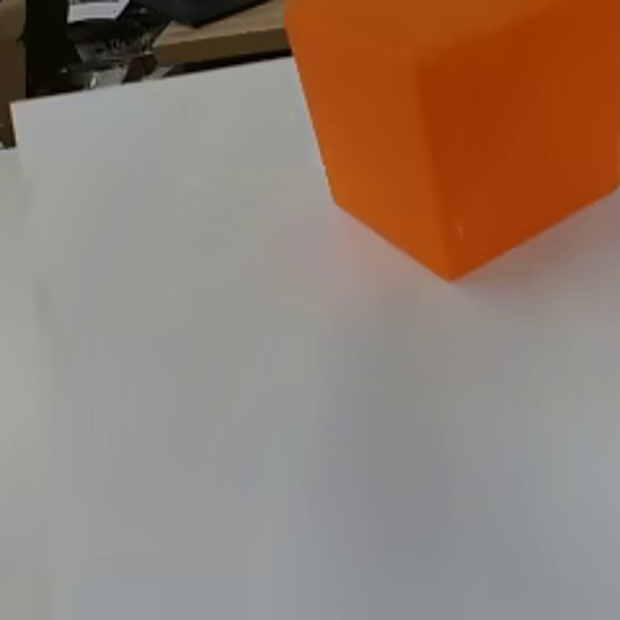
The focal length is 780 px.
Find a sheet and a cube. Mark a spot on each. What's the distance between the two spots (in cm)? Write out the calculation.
Sheet: at (381, 437), depth ~ 13.1 cm
Cube: at (461, 122), depth ~ 14.4 cm
Offset in the image plane ~ 5.8 cm
Depth offset = 14.4 - 13.1 = 1.3 cm
Straight-line distance = sqrt(offset in the image plane**2 + depth offset**2) = sqrt(5.8**2 + 1.3**2) = 5.9 cm
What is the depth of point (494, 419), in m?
0.131
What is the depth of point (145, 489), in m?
0.129
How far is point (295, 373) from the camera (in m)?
0.147
